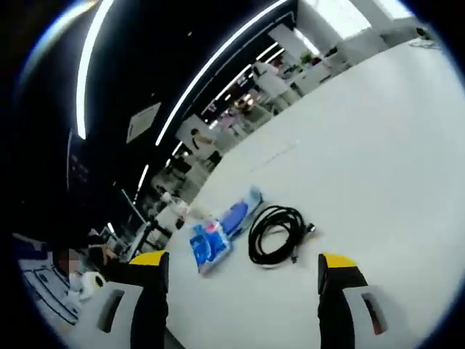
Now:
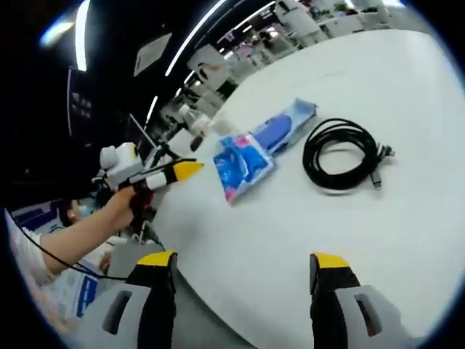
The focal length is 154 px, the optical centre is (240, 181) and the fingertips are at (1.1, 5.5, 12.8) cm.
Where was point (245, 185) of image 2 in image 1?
[208, 264]
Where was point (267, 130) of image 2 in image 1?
[230, 216]
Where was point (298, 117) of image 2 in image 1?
[252, 204]
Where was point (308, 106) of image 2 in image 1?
[257, 195]
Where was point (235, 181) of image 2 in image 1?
[203, 260]
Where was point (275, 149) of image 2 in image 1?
[232, 234]
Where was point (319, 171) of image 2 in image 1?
[258, 252]
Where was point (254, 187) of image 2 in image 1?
[216, 265]
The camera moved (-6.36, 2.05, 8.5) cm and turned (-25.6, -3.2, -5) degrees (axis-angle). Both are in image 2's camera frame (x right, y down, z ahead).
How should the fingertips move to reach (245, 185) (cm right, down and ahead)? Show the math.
Match in image 1: (208, 264)
Lens distortion: too large to triangulate
Estimated depth ≈ 24.5 cm
Right of the camera = (x − centre x) × depth / focal length = (245 − 240) × 24.5 / 154 = 0.8 cm
Down from the camera = (y − centre y) × depth / focal length = (185 − 181) × 24.5 / 154 = 0.6 cm
Offset = (right, down, depth) − fingertips = (0.8, 0.6, 24.5) − (1.1, 5.5, 12.8) = (-0.3, -4.9, 11.7) cm
Would the fingertips close on that exact spot? no
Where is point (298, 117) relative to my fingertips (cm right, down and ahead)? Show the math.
Match in image 1: (252, 204)
Lens distortion: too large to triangulate
Estimated depth ≈ 27.2 cm
Right of the camera ≈ 11.6 cm
Down from the camera ≈ -12.8 cm
Offset = (right, down, depth) − fingertips = (11.6, -12.8, 27.2) − (1.1, 5.5, 12.8) = (10.5, -18.3, 14.4) cm
Would the fingertips close on that exact spot? no
